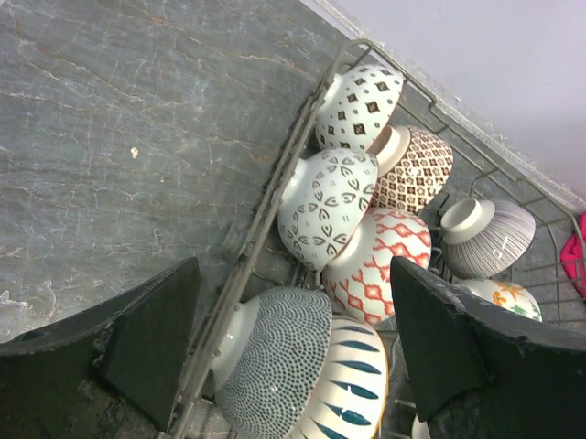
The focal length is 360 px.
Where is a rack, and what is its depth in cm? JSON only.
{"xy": [544, 278], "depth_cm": 59.5}
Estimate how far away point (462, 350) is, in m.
0.082
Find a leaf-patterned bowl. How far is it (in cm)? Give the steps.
Location: (324, 201)
Endpoints: (296, 257), (349, 151)
Span in the image = √((349 − 296)² + (257 − 151)²) = 119 px
True span ≈ 9.8 cm
Depth = focal length × true span ÷ span in the image = 360 × 9.8 ÷ 119 = 29.6 cm
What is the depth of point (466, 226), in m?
0.403
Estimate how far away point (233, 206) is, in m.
0.354
